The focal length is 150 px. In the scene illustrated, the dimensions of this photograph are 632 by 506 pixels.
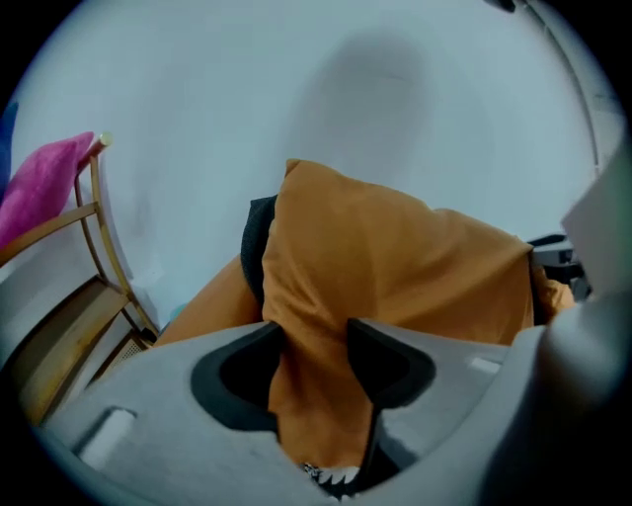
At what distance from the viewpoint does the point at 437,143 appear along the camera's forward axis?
0.813ft

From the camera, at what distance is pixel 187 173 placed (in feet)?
0.908

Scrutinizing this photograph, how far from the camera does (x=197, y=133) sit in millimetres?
239

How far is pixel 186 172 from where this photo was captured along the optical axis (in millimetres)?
275

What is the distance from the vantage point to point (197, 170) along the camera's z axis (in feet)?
0.908
